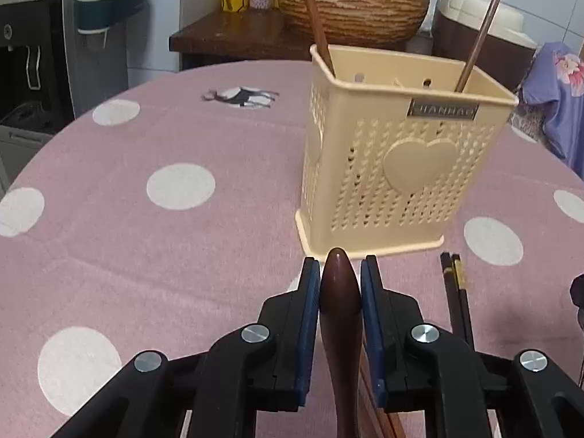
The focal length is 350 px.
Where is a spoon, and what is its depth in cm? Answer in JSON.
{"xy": [345, 343], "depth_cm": 11.3}
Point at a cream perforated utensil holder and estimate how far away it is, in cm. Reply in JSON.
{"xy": [397, 159], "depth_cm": 22.8}
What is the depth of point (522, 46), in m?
0.630
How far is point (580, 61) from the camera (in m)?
0.702
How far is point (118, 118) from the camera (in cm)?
38.9
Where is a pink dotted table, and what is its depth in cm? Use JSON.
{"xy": [138, 239], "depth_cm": 25.7}
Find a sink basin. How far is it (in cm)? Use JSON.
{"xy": [357, 1], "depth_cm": 65.8}
